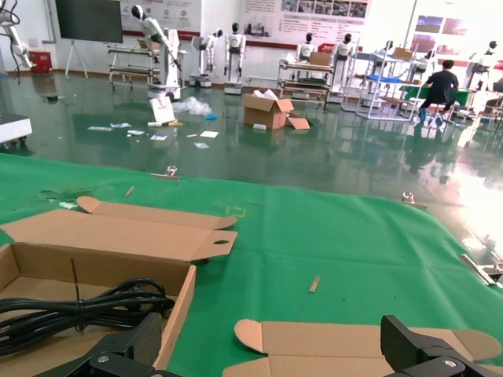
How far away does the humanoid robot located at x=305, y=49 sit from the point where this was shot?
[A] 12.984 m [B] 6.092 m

B

